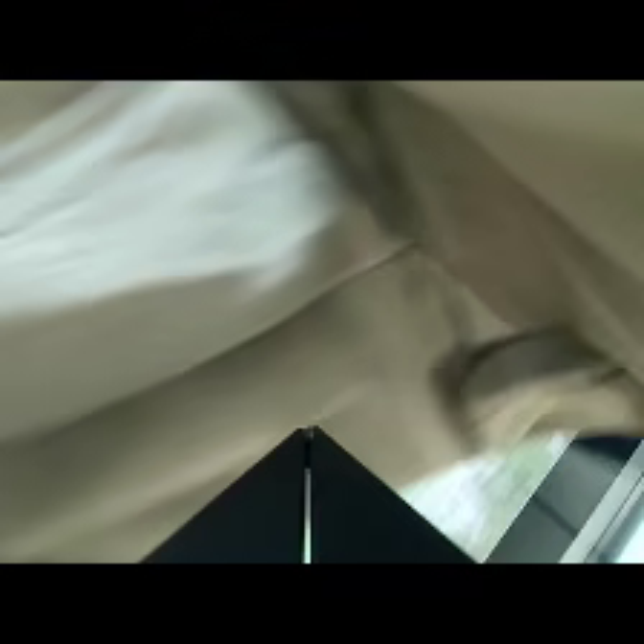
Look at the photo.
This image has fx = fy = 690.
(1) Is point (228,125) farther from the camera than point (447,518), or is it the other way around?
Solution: point (447,518)
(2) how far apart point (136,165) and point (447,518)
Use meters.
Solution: about 0.215 meters
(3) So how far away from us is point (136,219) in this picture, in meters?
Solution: about 0.227 meters
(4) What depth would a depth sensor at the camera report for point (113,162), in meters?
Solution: about 0.223 meters
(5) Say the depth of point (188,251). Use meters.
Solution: about 0.237 meters
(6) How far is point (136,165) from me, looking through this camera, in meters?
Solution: about 0.226 meters
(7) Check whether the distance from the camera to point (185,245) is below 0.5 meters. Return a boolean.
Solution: true
